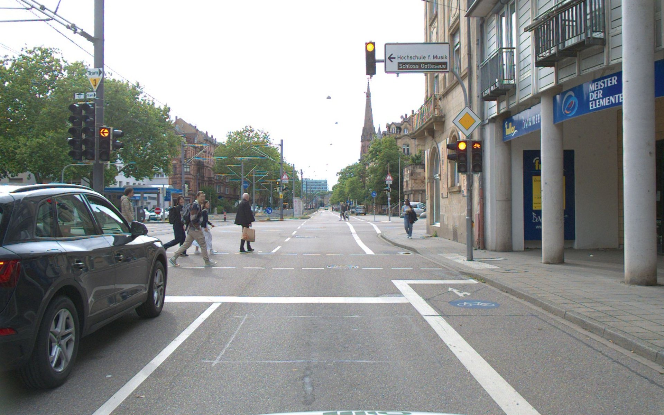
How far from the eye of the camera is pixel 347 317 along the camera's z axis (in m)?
7.33

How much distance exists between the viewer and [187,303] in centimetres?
829

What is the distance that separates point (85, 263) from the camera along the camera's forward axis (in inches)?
200

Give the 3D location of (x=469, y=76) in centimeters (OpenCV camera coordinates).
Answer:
(434, -400, 1835)

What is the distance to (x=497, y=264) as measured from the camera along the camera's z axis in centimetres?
1351

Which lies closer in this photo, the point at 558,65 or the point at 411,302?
the point at 411,302

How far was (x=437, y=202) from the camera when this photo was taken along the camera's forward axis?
26021 mm

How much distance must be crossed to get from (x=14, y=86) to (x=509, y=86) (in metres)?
77.1

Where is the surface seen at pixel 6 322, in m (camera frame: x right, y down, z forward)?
(-2.36, 0.80, 3.99)

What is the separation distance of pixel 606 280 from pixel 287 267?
6.66 m

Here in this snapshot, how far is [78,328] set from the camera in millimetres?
4873

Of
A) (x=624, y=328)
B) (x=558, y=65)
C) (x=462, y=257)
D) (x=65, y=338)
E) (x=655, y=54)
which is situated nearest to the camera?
(x=65, y=338)

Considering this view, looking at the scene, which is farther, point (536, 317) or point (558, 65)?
point (558, 65)

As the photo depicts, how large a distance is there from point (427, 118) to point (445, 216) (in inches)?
164

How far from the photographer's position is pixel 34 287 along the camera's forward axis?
4.03m

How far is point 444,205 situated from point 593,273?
12.0m

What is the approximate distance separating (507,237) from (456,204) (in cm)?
397

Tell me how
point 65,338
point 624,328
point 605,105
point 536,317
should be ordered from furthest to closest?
point 605,105
point 536,317
point 624,328
point 65,338

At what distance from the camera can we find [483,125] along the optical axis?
17.8m

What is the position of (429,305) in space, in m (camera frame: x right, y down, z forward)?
(1.35, 1.42, 8.17)

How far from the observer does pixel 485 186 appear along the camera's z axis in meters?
17.8

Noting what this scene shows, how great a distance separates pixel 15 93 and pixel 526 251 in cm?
7633

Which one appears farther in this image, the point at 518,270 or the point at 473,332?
the point at 518,270
